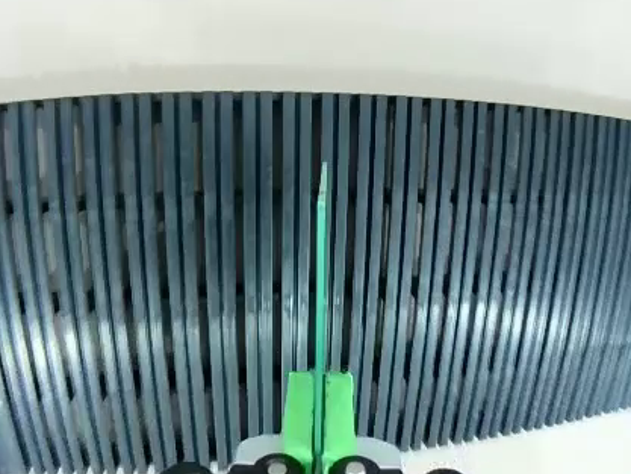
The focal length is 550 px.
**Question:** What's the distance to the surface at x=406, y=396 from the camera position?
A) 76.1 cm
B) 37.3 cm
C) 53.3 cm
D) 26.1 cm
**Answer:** D

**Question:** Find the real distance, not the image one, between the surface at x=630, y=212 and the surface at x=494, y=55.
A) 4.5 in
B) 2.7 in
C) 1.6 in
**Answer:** A

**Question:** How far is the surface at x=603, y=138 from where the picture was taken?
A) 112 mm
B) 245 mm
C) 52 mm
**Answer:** B

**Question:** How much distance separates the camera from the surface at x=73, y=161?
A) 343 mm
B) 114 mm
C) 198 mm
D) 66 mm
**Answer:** C

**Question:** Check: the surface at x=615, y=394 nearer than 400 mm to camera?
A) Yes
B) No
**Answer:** A

